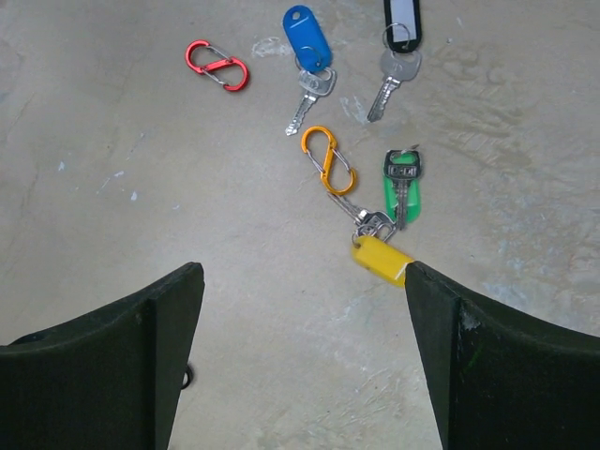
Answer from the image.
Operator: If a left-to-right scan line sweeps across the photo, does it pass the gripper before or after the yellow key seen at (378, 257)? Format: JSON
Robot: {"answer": "before"}
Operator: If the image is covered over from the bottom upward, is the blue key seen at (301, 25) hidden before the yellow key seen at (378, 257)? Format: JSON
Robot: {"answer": "no"}
